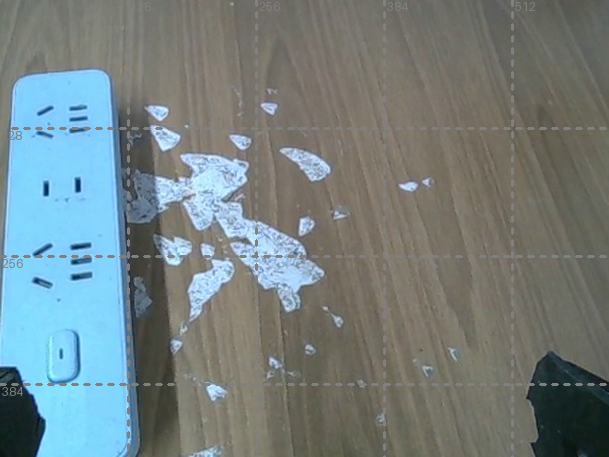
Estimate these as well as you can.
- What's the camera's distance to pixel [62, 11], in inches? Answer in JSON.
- {"estimate_in": 11.6}
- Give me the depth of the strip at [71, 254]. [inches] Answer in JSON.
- {"estimate_in": 7.8}
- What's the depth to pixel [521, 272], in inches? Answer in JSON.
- {"estimate_in": 9.9}
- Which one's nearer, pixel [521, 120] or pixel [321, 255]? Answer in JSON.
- {"estimate": "pixel [321, 255]"}
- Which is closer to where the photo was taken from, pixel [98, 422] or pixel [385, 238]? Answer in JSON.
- {"estimate": "pixel [98, 422]"}
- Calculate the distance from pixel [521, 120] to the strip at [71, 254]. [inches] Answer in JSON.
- {"estimate_in": 9.5}
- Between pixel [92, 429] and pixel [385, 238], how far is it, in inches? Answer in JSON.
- {"estimate_in": 5.8}
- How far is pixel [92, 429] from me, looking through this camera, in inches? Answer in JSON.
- {"estimate_in": 6.8}
